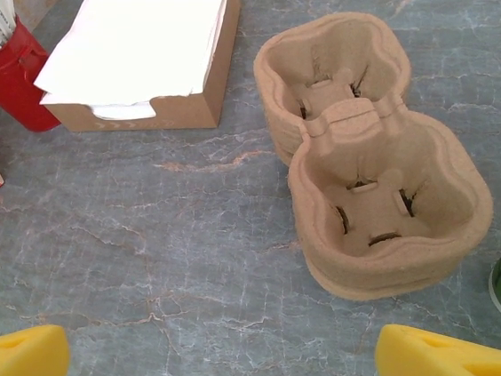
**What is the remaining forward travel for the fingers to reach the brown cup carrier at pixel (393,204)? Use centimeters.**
Close to 15.3 cm.

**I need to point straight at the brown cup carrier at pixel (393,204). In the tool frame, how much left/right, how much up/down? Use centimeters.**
In the end effector's frame, pointing the fingers straight at the brown cup carrier at pixel (393,204) calls for a shift of 12.2 cm to the right and 3.0 cm down.

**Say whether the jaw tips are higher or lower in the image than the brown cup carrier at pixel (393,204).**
The jaw tips are lower in the image.

